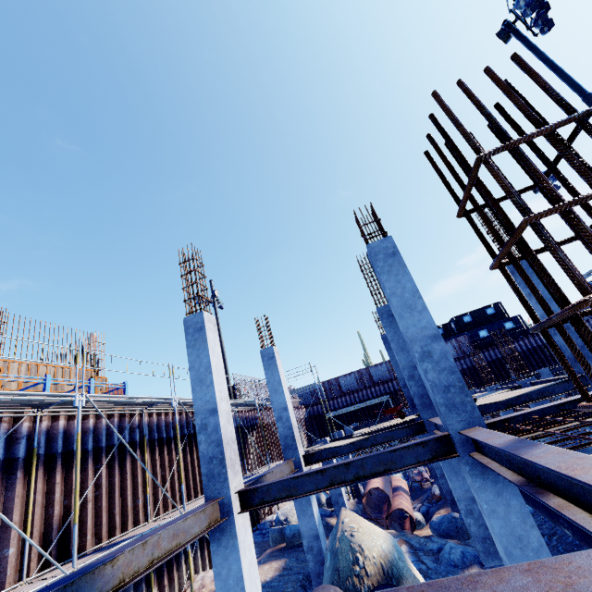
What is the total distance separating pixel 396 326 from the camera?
11.0 metres

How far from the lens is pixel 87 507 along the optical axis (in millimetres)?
8906

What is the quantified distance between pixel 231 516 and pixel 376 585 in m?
3.03

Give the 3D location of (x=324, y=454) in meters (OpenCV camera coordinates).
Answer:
(1.00, 5.62, 10.49)

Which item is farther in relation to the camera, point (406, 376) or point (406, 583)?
point (406, 376)

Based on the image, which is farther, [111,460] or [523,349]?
[523,349]

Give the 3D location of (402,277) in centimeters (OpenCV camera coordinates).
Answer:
(232, -41, 641)

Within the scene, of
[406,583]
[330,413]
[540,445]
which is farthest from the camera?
[330,413]

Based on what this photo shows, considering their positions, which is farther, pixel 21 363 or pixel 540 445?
pixel 21 363

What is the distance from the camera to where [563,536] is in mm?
8984

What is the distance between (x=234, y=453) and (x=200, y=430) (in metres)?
0.92

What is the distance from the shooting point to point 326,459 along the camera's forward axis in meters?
10.4

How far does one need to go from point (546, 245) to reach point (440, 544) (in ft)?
44.8

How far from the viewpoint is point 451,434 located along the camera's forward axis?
523 centimetres

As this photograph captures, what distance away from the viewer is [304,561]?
11.5 meters

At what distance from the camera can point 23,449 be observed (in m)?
7.95

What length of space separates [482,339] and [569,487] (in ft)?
122

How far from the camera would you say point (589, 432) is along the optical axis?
3.40 metres

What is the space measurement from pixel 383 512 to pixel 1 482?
46.1 feet

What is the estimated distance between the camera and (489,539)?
8.30 metres

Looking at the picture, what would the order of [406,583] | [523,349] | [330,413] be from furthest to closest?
[523,349] → [330,413] → [406,583]

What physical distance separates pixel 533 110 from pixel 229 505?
722 centimetres

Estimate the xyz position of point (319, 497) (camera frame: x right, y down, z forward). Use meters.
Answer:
(1.25, 10.69, 15.73)
